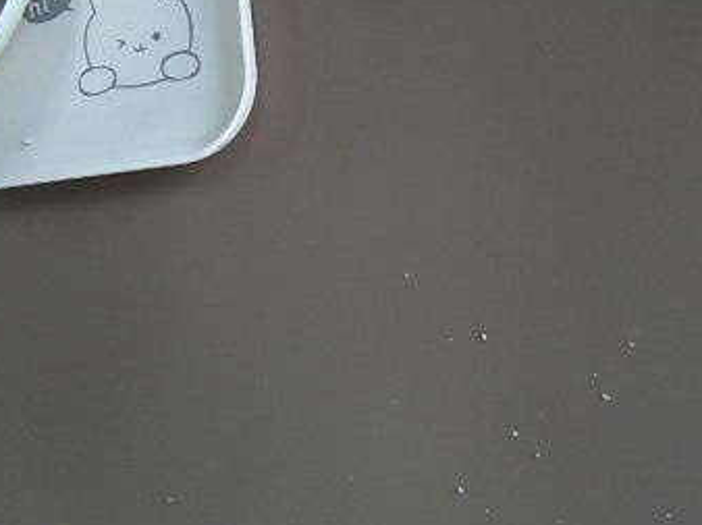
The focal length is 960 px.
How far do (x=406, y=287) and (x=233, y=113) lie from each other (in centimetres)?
10.1

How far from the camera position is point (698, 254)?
0.325 meters

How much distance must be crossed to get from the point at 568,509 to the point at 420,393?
0.224 feet

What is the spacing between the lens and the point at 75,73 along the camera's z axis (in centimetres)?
42.2

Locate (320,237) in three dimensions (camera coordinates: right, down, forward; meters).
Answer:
(-0.012, -0.010, 0.382)

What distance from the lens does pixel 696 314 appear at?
0.327 meters

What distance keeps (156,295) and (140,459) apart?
70 mm

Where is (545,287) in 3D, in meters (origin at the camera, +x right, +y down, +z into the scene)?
(0.071, 0.009, 0.348)

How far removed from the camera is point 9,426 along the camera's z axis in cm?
44.8

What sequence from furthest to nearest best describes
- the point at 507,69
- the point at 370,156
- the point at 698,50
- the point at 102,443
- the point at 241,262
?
1. the point at 102,443
2. the point at 241,262
3. the point at 370,156
4. the point at 507,69
5. the point at 698,50

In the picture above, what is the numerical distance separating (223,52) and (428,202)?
10.7cm

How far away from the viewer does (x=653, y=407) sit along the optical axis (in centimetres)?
33.5

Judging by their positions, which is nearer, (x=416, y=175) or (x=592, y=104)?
(x=592, y=104)

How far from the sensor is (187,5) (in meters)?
0.399

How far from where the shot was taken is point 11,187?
44.0 cm

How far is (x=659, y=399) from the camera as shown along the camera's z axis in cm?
33.4

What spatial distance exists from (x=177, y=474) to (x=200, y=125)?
14.5 cm

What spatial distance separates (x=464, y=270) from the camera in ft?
1.180

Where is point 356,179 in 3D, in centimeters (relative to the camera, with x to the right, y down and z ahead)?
(0.2, -3.3, 37.5)

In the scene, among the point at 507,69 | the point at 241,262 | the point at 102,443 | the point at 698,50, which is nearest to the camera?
the point at 698,50

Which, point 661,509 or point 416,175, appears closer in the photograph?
point 661,509

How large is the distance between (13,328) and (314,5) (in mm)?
199

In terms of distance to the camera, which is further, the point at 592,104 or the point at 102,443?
the point at 102,443
